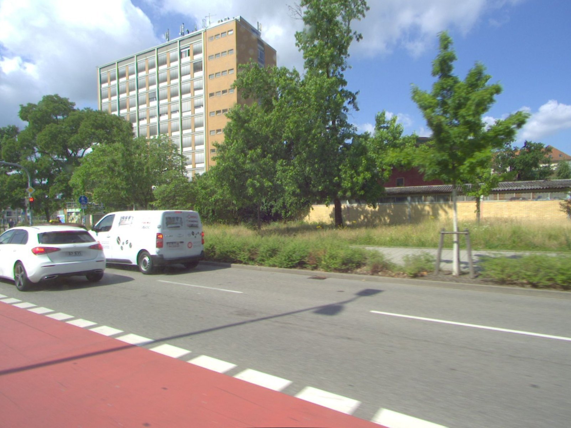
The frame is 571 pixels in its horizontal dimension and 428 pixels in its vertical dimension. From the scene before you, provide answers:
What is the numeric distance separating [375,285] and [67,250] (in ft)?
24.1

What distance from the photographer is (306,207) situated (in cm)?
3328

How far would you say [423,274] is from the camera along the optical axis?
29.7 ft

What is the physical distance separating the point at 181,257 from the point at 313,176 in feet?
37.7

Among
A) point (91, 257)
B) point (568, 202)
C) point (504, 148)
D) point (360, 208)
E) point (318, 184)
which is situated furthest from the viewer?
point (360, 208)

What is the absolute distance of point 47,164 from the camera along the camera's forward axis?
51266 mm

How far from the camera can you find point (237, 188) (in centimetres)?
1928

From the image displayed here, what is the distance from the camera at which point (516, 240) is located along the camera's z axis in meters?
13.5

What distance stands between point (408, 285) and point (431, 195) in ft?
71.5

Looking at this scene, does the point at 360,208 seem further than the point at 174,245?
Yes

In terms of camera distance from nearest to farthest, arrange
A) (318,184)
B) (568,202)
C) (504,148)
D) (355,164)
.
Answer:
(504,148) → (355,164) → (318,184) → (568,202)

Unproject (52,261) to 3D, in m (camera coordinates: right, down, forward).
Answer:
(-5.24, 1.03, 7.86)

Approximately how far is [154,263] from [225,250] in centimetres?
281

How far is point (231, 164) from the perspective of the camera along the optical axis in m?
18.5

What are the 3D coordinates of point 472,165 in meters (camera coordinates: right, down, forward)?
(4.27, -1.06, 8.02)

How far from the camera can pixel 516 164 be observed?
263 ft

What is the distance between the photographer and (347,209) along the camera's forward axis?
31.5 m

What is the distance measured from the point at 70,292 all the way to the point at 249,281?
4.02 m

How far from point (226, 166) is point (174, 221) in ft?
27.7

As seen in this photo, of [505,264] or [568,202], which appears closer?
[505,264]

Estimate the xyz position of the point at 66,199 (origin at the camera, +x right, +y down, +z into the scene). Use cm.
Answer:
(-3209, -203, 5132)

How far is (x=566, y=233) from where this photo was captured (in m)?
12.5

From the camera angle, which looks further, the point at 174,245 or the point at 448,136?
the point at 174,245
